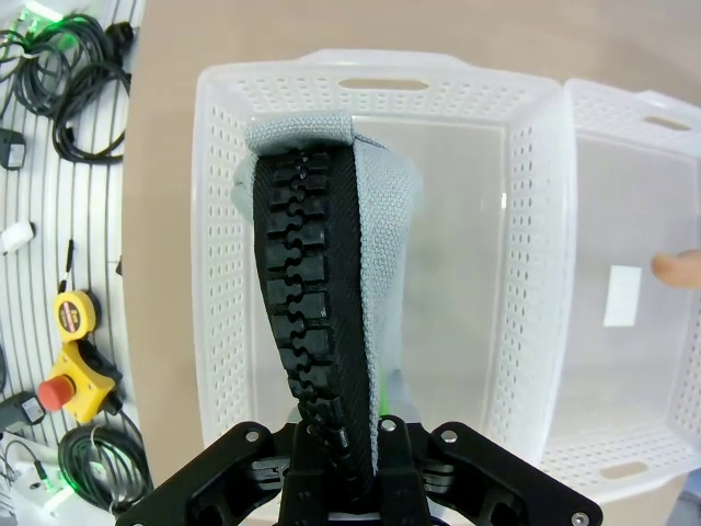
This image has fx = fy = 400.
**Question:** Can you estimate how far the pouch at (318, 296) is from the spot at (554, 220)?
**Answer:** About 19.5 cm.

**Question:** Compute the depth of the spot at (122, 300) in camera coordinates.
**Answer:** About 43.5 cm.

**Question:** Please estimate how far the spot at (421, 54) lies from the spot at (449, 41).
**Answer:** About 9.4 cm.

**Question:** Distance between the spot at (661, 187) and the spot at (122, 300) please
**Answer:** About 58.8 cm.

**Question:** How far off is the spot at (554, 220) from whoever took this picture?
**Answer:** About 21.8 cm.

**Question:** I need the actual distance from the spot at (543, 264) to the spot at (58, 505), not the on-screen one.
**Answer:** About 66.1 cm.

